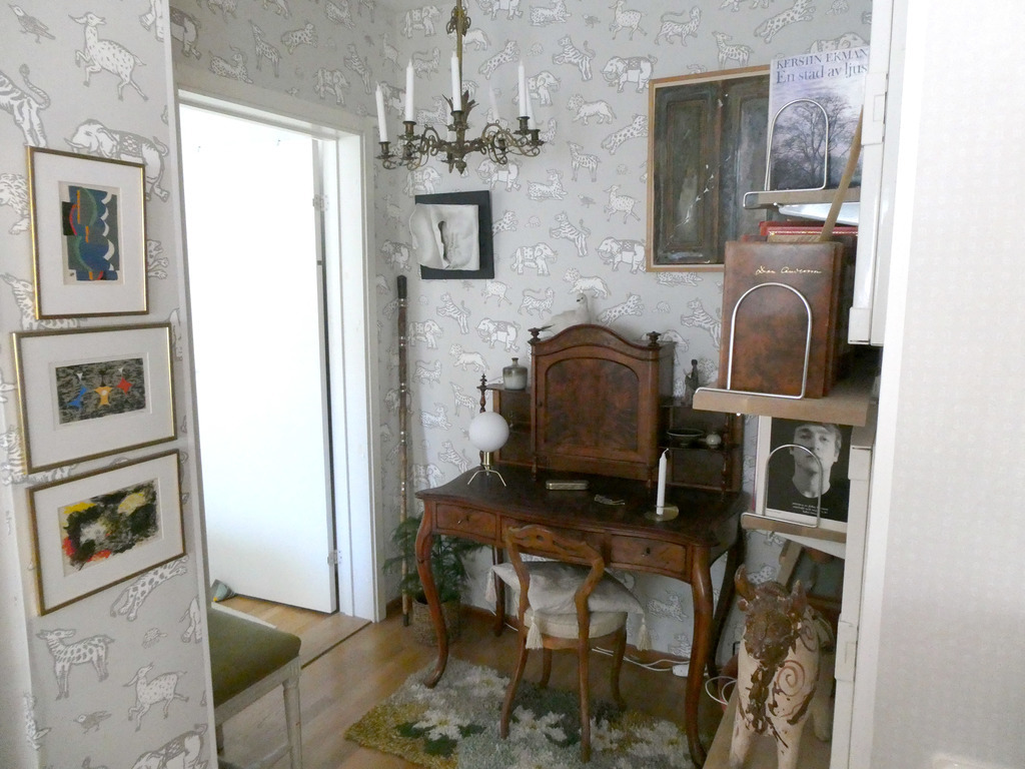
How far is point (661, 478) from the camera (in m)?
2.230
